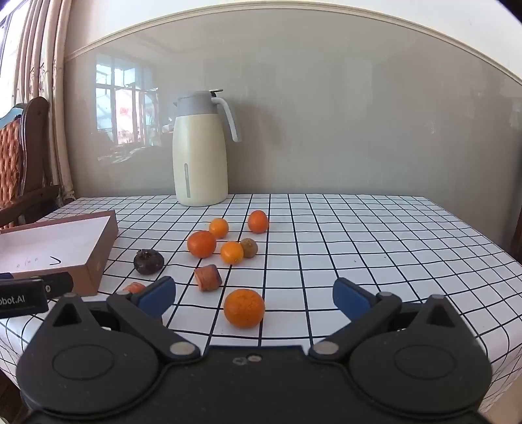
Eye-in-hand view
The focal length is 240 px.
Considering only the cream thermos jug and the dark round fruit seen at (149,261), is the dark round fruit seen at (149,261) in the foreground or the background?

The foreground

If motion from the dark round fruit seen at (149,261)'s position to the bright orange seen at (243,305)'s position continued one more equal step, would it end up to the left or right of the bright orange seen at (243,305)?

Right

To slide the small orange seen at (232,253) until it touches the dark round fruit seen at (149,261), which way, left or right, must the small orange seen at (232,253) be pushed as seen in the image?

Left

